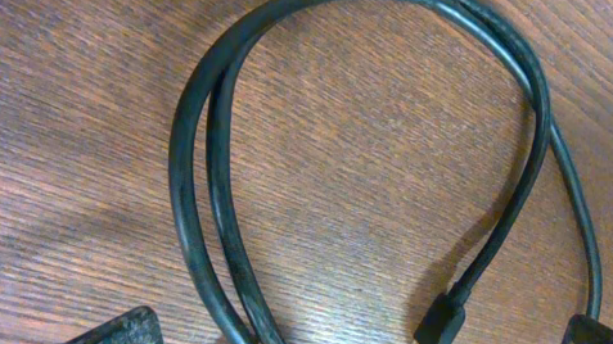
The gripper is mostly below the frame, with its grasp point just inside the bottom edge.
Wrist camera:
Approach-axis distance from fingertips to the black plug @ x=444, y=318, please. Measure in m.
The black plug @ x=444, y=318: 0.055 meters.
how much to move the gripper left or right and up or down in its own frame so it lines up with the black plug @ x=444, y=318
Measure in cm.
It's 3.0 centimeters to the right and 4.8 centimeters down.
